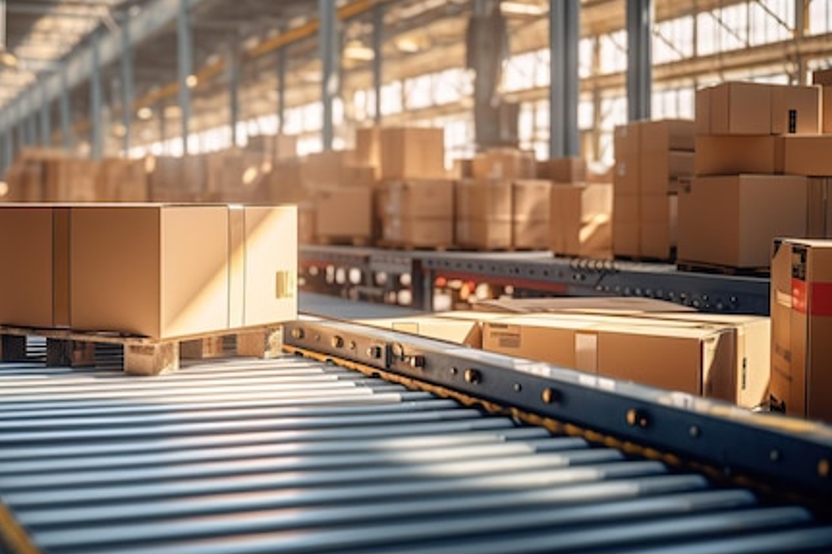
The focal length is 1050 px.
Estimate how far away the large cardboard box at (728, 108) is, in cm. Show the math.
Opposite edges: (695, 108), (772, 108)
Actual size ≈ 38.0 cm
Size in the image = 772 - 695 = 77 px
Depth = focal length · actual size / size in the image = 1050 · 38.0 / 77 = 518.2 cm
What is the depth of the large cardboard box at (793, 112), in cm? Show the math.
Opposite edges: (771, 110), (821, 110)
Actual size ≈ 25.0 cm
Size in the image = 821 - 771 = 50 px
Depth = focal length · actual size / size in the image = 1050 · 25.0 / 50 = 525.0 cm
